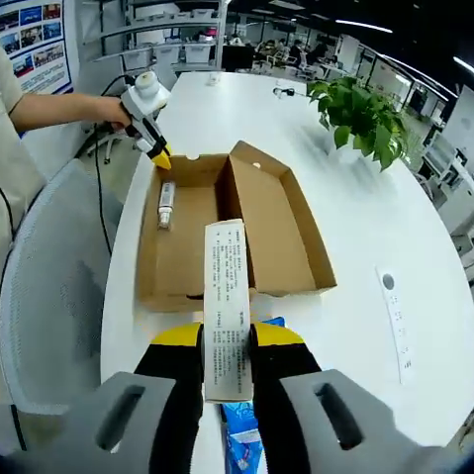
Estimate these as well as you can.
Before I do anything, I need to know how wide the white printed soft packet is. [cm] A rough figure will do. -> 3 cm
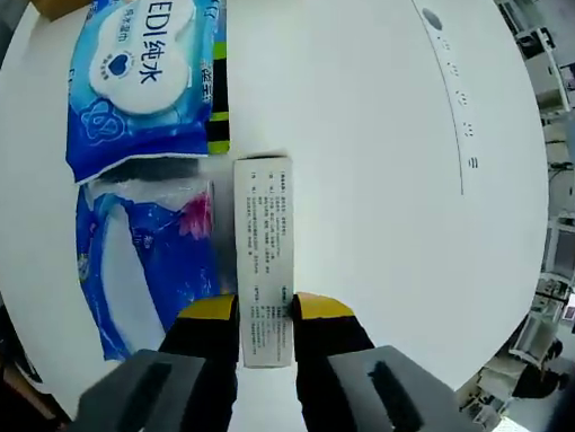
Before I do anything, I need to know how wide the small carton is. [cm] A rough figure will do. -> 3 cm
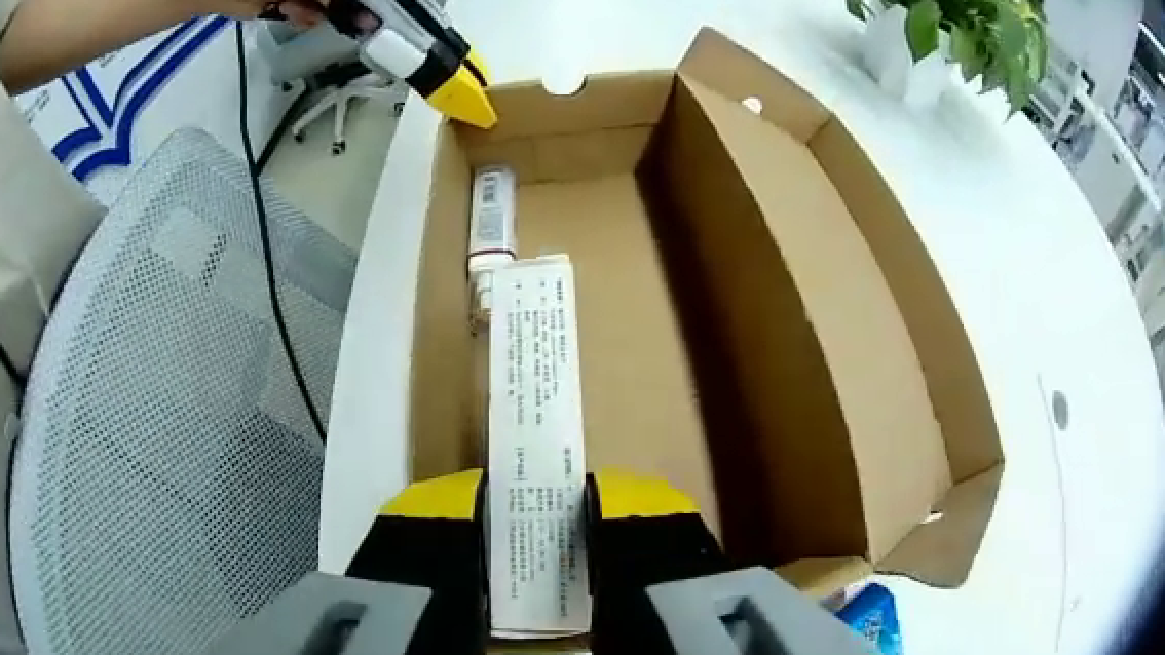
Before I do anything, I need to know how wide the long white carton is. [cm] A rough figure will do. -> 3 cm
